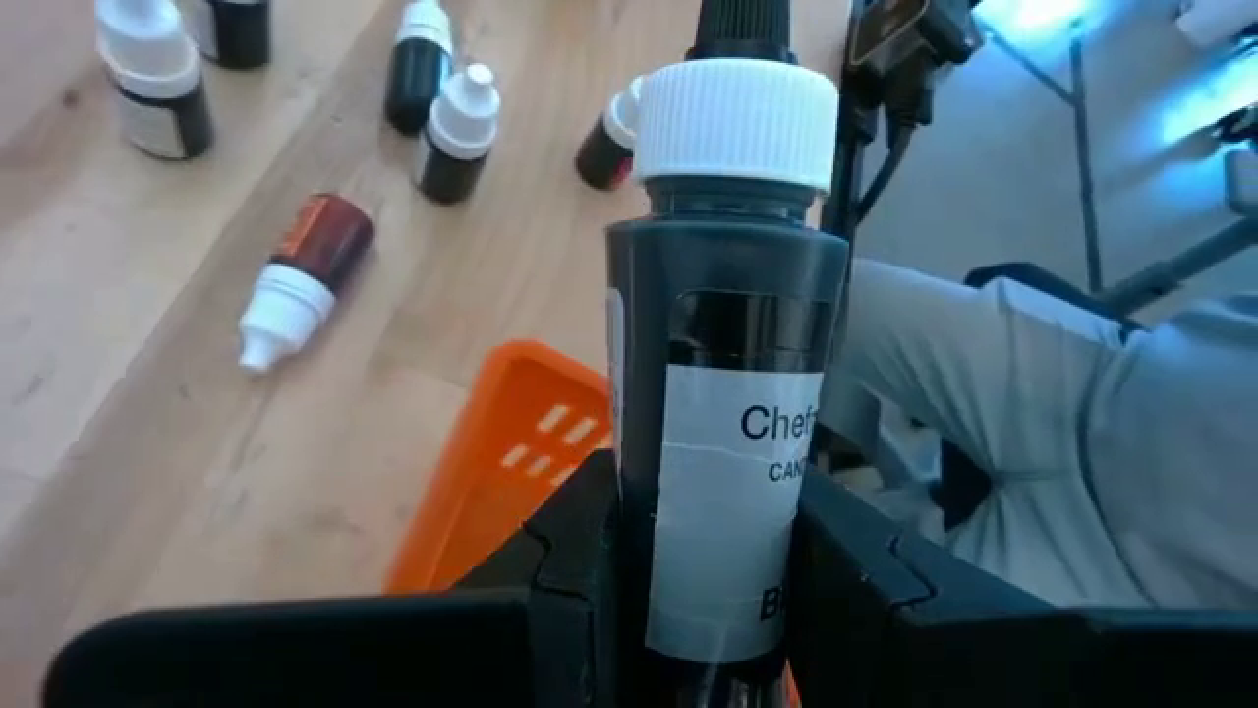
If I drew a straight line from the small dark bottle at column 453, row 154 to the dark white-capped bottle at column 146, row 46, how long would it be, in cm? approx 6.9cm
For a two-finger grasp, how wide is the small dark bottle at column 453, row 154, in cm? Approximately 1.7cm.
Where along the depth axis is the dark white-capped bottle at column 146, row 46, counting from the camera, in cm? The dark white-capped bottle at column 146, row 46 sits about 13.5cm away.
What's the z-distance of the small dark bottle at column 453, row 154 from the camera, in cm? Looks like 17.6cm.
